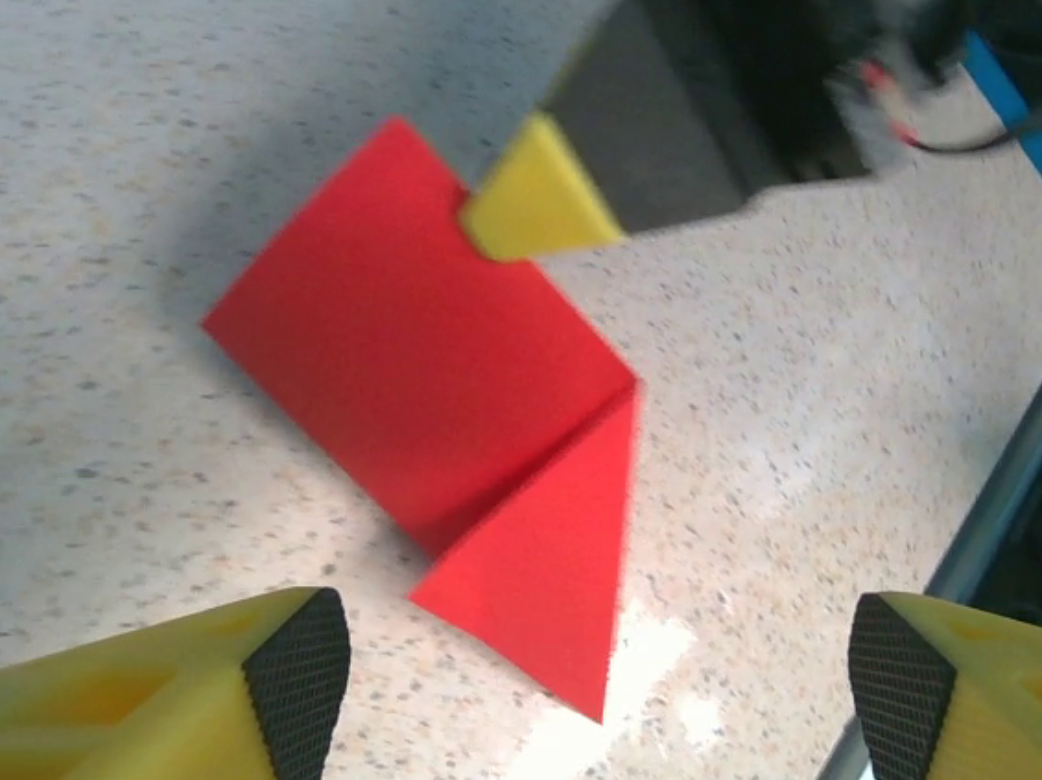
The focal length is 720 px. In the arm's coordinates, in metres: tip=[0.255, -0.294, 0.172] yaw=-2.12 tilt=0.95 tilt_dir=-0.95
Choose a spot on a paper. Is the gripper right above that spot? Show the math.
Paper: at (423, 364)
Spot straight below the gripper: (355, 634)
Gap right in the picture ≈ -0.003 m
Gap up in the picture ≈ 0.068 m
Picture right, in the arm's axes = (cos(yaw), sin(yaw)) = (cos(-2.12), sin(-2.12)) = (-0.522, -0.853)
Picture up, in the arm's axes = (-sin(yaw), cos(yaw)) = (0.853, -0.522)
Move = gap right · picture right + gap up · picture up = -0.003 · (-0.522, -0.853) + 0.068 · (0.853, -0.522) = (0.060, -0.033) m
New position = tip + move = (0.255, -0.294) + (0.060, -0.033) = (0.315, -0.327) m
Distance to move = √(0.060² + (-0.033)²) = 0.068 m
Lined up (within 0.02 m)? 0.068 ≥ 0.02, so no
